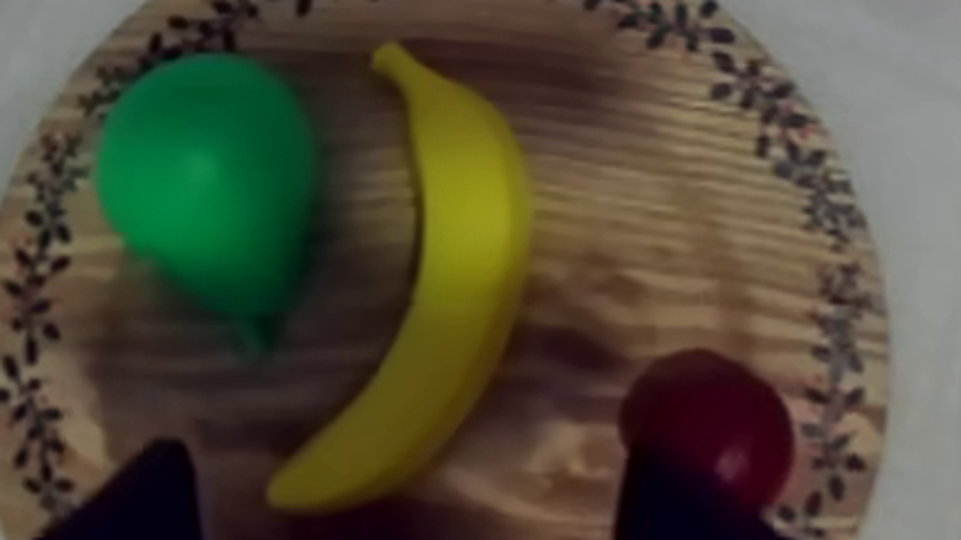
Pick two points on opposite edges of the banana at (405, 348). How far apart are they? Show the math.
Actual size: about 12.7 cm
Edges: (368, 500), (468, 90)
Apparent size = sqrt((468 - 368)^2 + (500 - 90)^2) = 422 px
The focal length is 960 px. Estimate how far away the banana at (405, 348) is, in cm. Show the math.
Depth = focal length * actual size / apparent size = 960 * 12.7 / 422 = 28.9 cm
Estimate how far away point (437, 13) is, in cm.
30.2
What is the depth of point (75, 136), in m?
0.299
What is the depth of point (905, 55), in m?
0.309
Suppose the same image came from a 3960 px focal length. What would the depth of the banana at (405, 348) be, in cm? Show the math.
Depth = focal length * actual size / apparent size = 3960 * 12.7 / 422 = 119.2 cm
